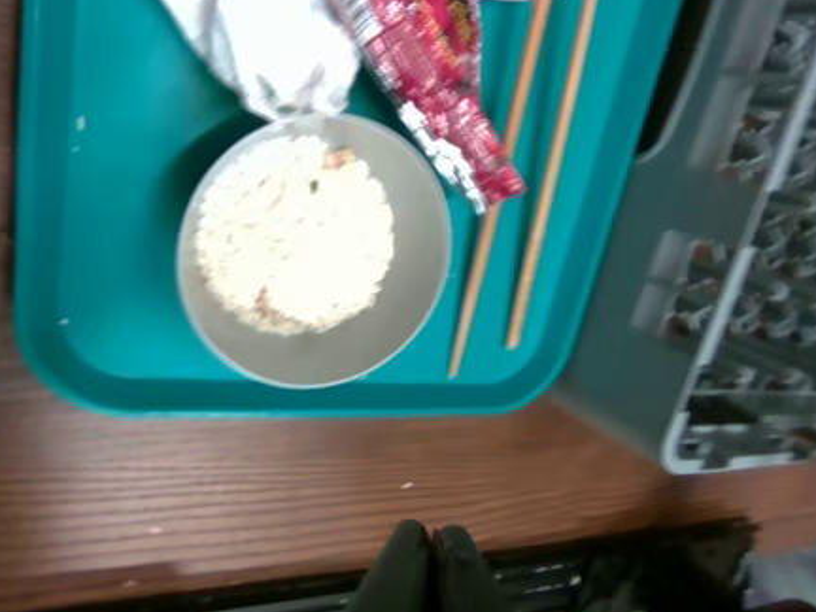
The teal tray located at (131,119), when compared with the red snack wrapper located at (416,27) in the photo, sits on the left.
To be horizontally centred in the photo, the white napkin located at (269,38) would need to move right.
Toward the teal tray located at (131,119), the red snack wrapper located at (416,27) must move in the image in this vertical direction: down.
